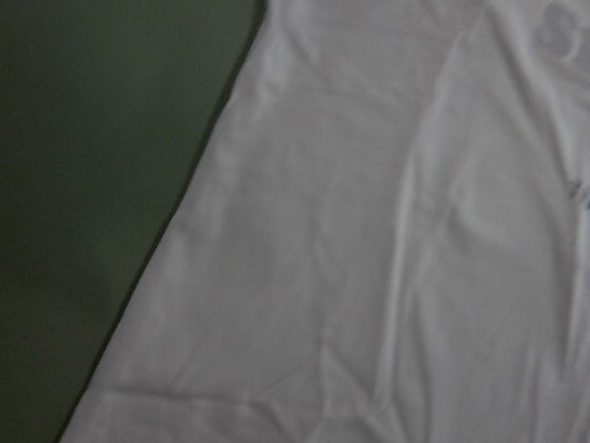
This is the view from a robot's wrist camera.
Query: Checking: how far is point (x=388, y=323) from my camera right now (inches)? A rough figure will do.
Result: roughly 10 inches
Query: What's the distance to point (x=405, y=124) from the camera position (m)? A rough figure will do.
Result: roughly 0.27 meters
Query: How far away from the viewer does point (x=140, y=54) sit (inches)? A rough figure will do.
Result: roughly 9 inches
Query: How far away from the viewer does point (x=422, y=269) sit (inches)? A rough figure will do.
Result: roughly 10 inches
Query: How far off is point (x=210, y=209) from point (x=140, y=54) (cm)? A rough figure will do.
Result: roughly 8 centimeters
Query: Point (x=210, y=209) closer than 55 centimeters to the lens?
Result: yes
